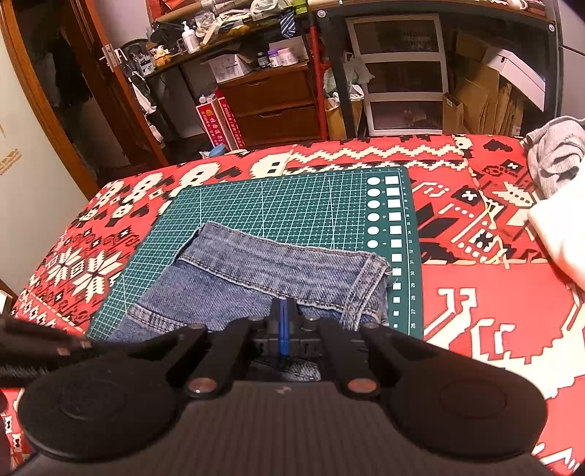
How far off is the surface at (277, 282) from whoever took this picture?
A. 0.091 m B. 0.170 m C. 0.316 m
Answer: B
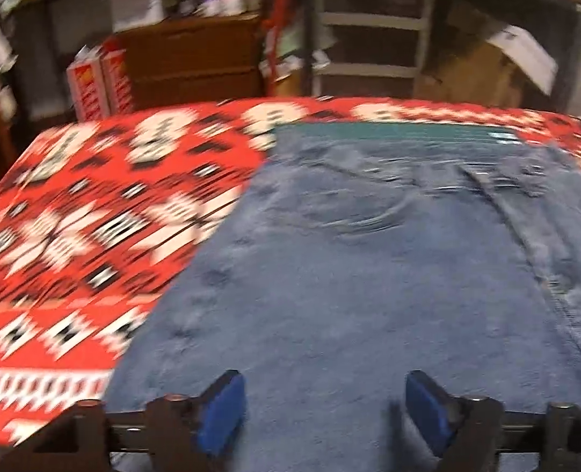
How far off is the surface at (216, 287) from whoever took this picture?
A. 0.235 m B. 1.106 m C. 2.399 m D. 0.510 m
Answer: A
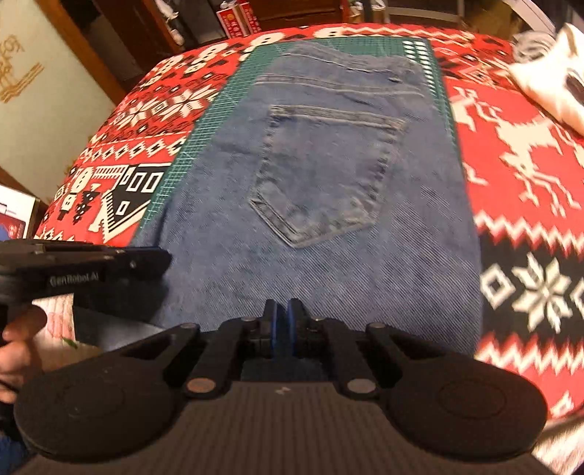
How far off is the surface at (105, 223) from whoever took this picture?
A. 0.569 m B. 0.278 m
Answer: B
